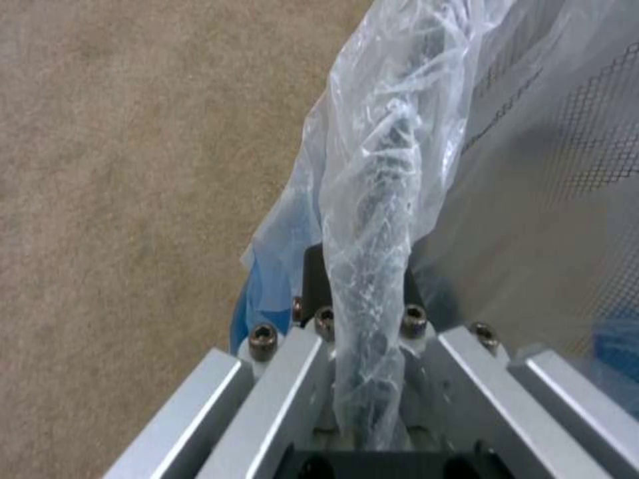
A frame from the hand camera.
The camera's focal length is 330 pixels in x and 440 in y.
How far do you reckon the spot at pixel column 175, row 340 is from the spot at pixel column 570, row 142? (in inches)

14.7 inches.

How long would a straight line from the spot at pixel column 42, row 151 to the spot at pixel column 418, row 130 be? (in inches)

19.6 inches.

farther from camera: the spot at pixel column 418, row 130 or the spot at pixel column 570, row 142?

The spot at pixel column 570, row 142.

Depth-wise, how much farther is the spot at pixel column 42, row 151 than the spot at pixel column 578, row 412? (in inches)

13.3 inches.

